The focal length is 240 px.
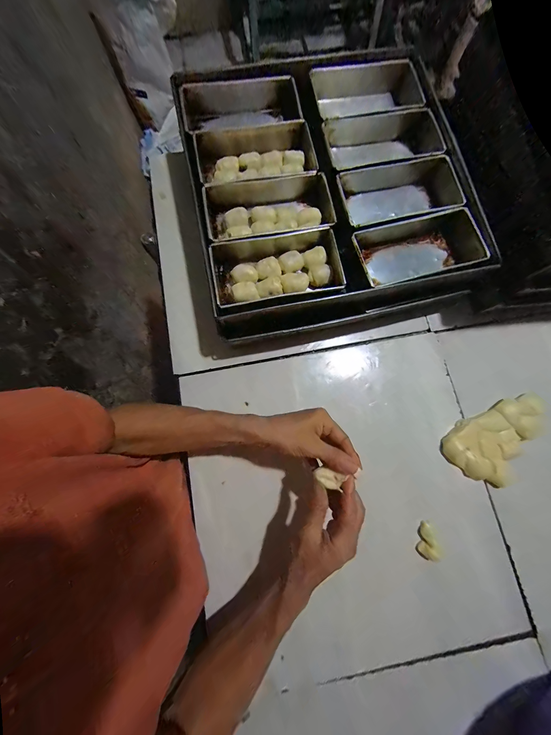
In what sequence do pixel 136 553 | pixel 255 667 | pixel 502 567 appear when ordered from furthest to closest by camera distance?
pixel 502 567, pixel 136 553, pixel 255 667

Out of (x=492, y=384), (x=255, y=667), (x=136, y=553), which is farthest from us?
(x=492, y=384)

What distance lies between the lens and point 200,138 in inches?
15.81

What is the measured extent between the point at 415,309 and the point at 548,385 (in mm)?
405

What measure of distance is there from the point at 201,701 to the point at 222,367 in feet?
1.348

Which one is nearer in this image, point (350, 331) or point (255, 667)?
point (255, 667)

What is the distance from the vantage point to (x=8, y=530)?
0.254 meters

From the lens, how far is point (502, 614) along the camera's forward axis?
1.209 feet

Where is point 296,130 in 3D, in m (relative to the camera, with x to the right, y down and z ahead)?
(0.038, -0.428, 0.427)

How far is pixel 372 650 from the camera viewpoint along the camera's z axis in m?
0.376

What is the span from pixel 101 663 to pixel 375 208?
0.778 metres

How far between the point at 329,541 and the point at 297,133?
2.137 feet

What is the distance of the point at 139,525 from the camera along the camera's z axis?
0.346 m

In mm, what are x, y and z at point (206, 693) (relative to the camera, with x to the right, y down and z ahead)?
(-77, 363, 264)

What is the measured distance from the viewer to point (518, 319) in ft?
1.524

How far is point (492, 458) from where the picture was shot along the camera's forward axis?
0.400 m

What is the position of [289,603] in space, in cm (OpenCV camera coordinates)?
(1.6, 27.7, 27.8)

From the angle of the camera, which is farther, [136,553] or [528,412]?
[528,412]

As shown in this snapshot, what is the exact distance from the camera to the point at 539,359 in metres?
0.563

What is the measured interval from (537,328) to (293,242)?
0.613 meters

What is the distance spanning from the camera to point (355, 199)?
0.451 meters

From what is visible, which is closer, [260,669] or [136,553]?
[260,669]

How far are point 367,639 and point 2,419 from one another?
59.4 centimetres
